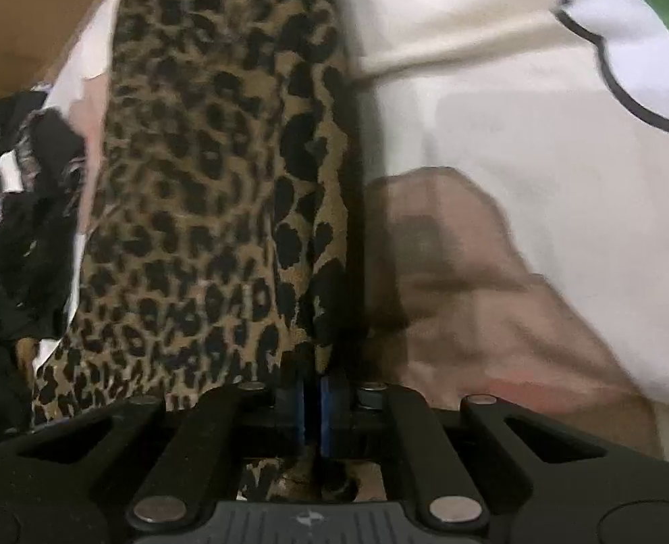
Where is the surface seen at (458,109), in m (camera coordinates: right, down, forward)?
(0.048, -0.062, 0.182)

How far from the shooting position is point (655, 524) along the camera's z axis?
0.163 ft

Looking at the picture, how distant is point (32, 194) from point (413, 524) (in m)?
0.595

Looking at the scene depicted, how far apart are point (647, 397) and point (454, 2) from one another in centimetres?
16.1

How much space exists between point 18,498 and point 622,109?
0.592ft

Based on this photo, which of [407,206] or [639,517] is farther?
[407,206]

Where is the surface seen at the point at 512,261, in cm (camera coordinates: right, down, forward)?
(6.2, -0.3, 16.6)

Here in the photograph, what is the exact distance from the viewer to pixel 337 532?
0.055 m

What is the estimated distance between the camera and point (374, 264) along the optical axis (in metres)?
0.207

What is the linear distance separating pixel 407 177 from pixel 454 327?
0.063 m

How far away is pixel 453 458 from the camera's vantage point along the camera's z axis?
0.073 metres

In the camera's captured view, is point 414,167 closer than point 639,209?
No

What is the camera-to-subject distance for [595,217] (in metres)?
0.144

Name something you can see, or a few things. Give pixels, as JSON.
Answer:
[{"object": "fabric", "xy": [215, 164]}]

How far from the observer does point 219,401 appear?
0.306 ft

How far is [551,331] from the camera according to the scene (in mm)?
155

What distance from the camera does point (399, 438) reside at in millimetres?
80

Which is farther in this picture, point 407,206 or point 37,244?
point 37,244
